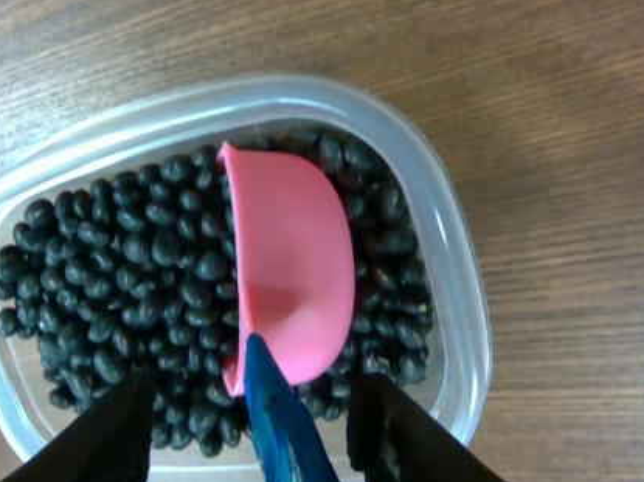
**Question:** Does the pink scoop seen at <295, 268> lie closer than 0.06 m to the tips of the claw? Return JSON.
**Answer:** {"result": true}

